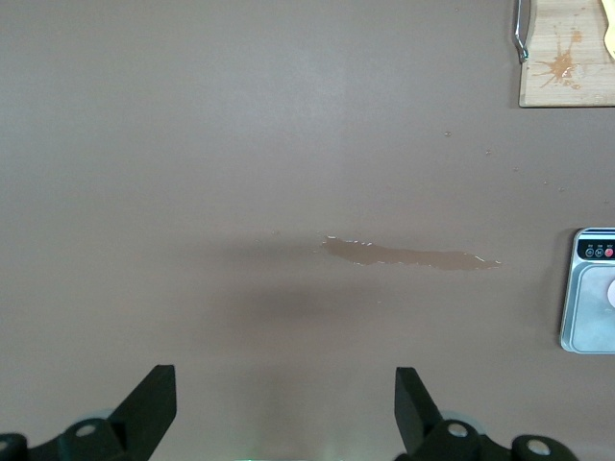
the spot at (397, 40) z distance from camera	20 inches
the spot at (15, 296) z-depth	24 inches
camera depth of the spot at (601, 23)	20 inches
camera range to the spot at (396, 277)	23 inches
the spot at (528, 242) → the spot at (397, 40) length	14 inches
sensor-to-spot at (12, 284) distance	23 inches
